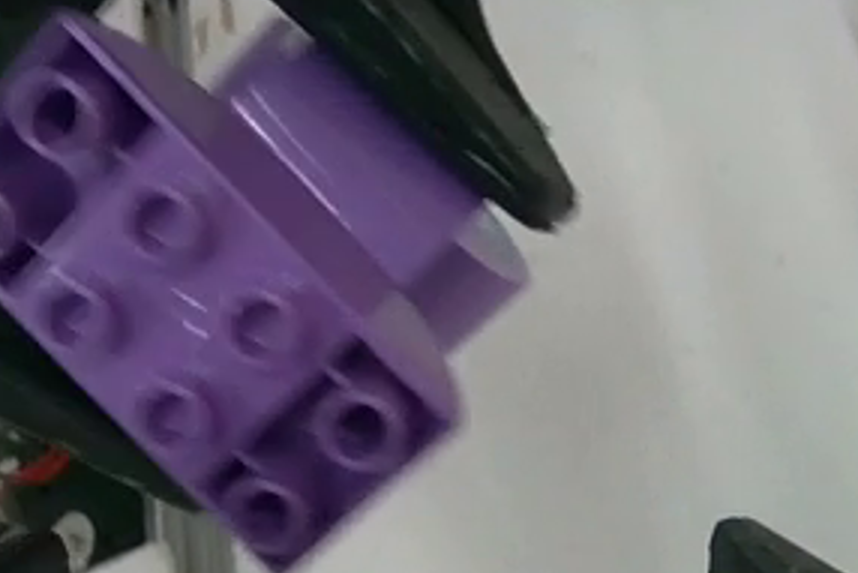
**Which object, the long purple lego seen at (253, 292) or the purple studded brick seen at (439, 241), has the smaller real-world dimensions?**
the purple studded brick

**Looking at this image, is the purple studded brick seen at (439, 241) placed to the right or the left of the long purple lego seen at (253, 292)?**
right

